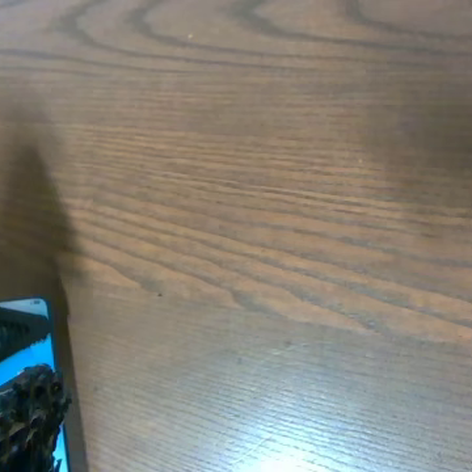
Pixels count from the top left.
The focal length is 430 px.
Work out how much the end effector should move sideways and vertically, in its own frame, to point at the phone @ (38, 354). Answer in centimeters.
17.3 centimeters to the left; 15.4 centimeters down
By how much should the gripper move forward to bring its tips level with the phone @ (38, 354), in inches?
7.5 inches
